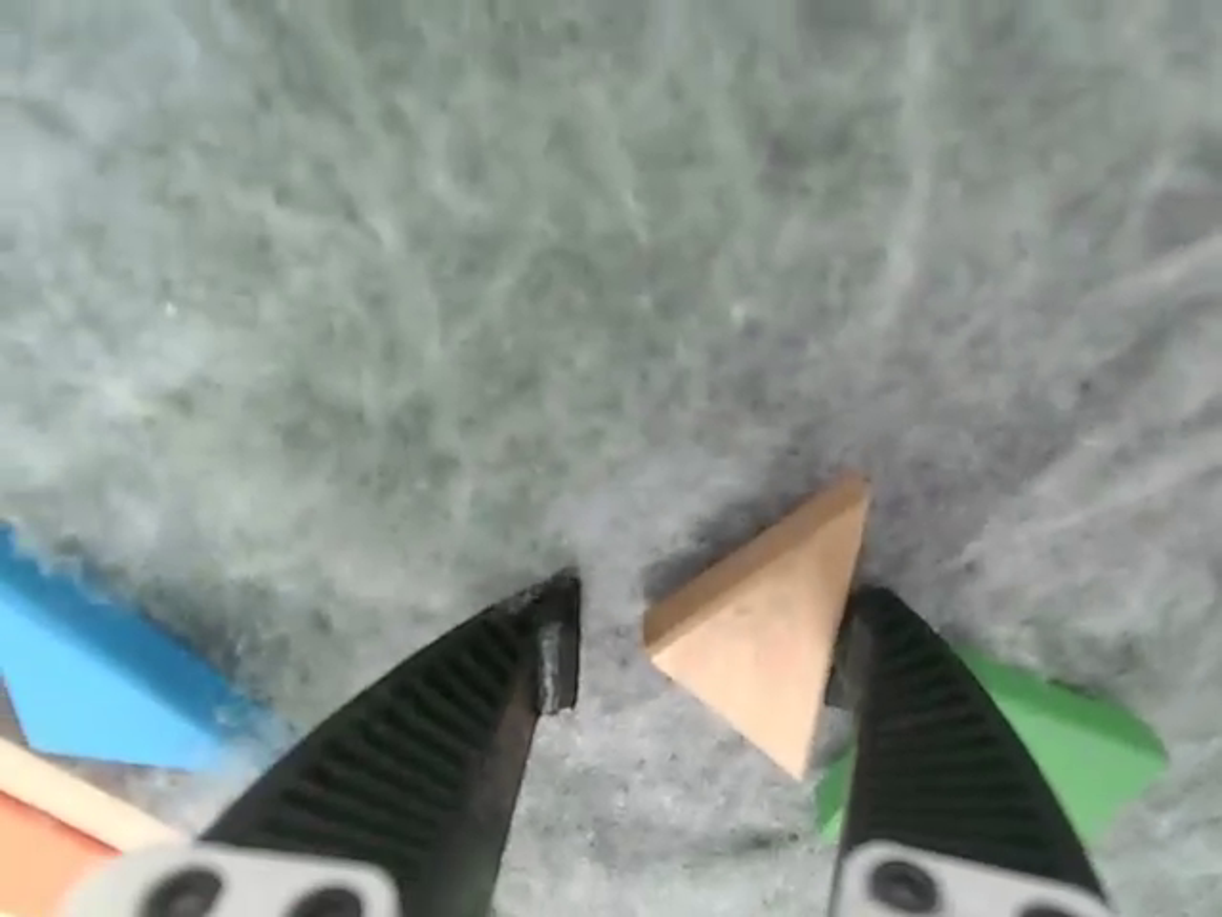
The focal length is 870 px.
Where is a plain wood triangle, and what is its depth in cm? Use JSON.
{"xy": [764, 642], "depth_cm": 11.5}
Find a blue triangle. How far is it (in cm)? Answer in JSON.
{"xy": [96, 679], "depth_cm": 11.3}
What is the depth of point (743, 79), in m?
0.077
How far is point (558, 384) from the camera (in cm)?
9.3
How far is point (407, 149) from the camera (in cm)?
8.0
